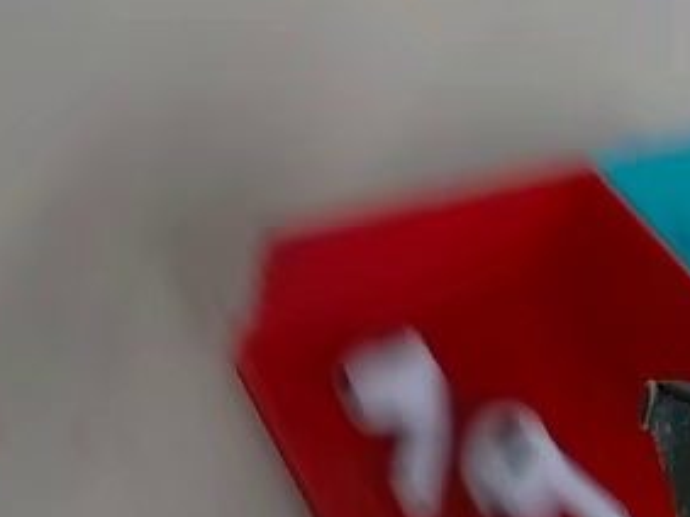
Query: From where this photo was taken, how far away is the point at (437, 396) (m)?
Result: 0.21m.
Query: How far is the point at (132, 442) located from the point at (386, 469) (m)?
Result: 0.05m.
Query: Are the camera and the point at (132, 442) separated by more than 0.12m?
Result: Yes.
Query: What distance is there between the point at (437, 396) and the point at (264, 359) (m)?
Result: 0.04m.
